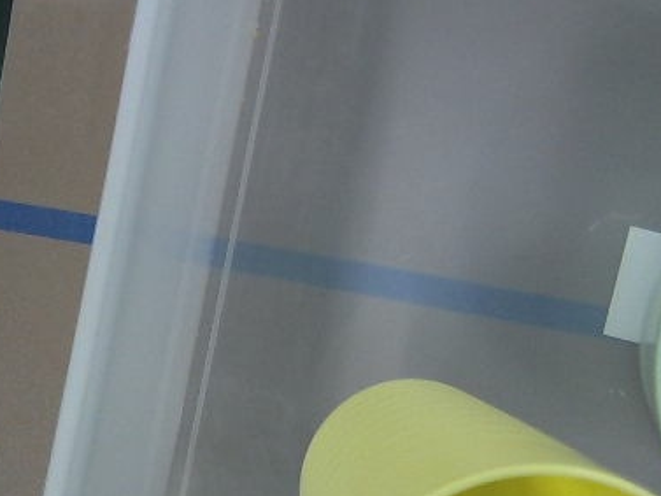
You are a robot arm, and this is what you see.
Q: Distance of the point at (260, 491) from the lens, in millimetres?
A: 267mm.
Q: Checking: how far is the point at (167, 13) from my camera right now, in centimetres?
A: 16.6cm.
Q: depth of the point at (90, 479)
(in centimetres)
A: 18.3cm.
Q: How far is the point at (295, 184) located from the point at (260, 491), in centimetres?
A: 10.0cm.
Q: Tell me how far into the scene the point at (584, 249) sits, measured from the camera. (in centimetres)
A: 26.2cm.
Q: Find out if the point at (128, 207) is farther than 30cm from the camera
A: No.
